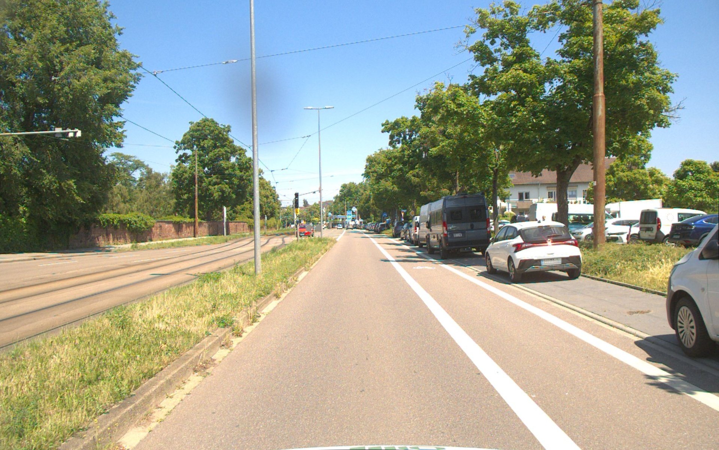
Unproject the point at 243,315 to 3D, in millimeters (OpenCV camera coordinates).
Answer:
(-1795, 1325, 8940)

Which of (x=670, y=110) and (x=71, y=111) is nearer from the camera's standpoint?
(x=670, y=110)

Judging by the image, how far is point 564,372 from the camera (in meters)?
6.42

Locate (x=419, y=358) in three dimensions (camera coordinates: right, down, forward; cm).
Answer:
(63, 152, 707)

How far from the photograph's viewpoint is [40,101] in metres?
32.8

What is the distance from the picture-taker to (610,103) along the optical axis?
60.1ft

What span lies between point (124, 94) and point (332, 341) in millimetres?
33762

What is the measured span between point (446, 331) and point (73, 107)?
3123cm

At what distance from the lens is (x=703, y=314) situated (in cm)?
688

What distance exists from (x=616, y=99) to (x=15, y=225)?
33.1m

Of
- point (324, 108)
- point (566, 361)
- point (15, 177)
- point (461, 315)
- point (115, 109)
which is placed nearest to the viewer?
point (566, 361)

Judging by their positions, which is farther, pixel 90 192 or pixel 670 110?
pixel 90 192

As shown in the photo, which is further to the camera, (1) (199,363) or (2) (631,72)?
(2) (631,72)

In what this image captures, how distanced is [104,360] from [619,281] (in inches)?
464

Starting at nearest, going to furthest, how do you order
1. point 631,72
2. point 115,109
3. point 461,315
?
point 461,315 < point 631,72 < point 115,109

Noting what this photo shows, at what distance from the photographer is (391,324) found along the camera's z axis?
9.47 meters

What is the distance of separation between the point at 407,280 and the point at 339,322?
23.2 feet

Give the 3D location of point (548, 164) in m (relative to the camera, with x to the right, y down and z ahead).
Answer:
(6.26, -1.86, 20.66)

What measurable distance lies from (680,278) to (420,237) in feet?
95.2

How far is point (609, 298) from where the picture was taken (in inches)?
464

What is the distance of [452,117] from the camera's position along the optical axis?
72.5ft

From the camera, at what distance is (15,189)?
109 feet

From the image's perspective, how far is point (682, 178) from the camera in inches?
2269
